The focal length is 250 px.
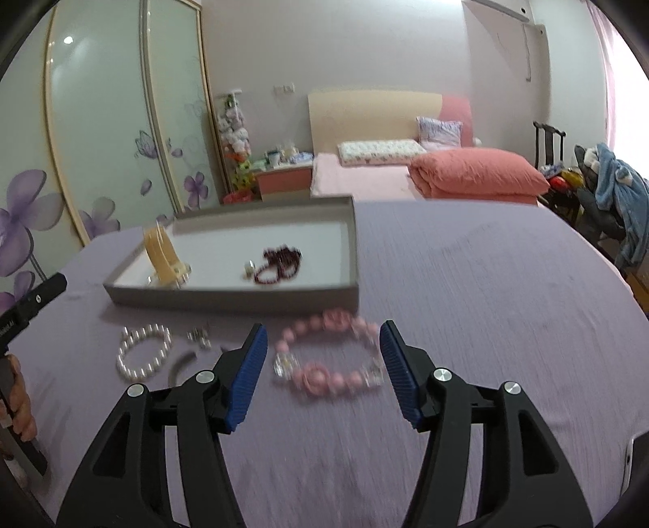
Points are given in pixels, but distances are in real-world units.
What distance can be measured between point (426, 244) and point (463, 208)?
6.02 inches

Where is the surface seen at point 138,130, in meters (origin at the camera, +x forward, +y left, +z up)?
(0.996, 1.076, 0.772)

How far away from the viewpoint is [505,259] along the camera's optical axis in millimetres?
256

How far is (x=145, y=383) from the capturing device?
0.534 feet

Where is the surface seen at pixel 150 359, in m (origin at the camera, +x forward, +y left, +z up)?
(0.185, 0.166, -0.092)

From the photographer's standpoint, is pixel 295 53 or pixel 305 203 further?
pixel 295 53

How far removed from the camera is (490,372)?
14.9cm

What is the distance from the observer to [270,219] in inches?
14.92

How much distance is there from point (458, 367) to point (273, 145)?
227.1 cm

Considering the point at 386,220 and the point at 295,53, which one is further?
the point at 295,53

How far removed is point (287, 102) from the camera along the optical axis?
1823 millimetres

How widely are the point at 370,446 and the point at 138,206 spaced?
4.904 ft

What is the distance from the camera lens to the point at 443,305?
0.213 metres

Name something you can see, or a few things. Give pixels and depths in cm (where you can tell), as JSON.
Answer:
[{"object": "pink bead bracelet", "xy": [328, 353]}, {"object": "curved silver bar", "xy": [180, 363], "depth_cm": 18.0}, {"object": "shallow grey tray", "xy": [353, 251]}, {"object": "cream-strapped watch", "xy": [164, 256], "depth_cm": 25.2}, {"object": "white pearl bracelet", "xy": [142, 351]}, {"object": "dark red bead string", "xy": [280, 259]}]

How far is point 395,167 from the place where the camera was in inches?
63.21

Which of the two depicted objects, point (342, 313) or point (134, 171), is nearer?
point (342, 313)

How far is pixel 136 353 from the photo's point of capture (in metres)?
0.191
